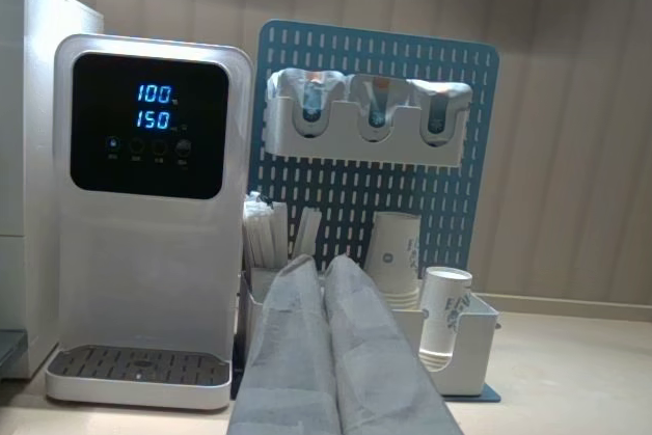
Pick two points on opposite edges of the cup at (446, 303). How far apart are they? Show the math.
True span ≈ 10.1 cm
Endpoints: (446, 267), (446, 357)
Apparent span = 357 − 267 = 90 px
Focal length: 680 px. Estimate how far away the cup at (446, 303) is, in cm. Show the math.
Depth = focal length × true span / apparent span = 680 × 10.1 / 90 = 76.3 cm
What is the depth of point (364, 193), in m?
0.840
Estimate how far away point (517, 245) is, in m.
1.150
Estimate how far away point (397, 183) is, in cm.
83.2
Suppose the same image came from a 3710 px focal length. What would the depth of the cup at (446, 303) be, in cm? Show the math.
Depth = focal length × true span / apparent span = 3710 × 10.1 / 90 = 416.3 cm
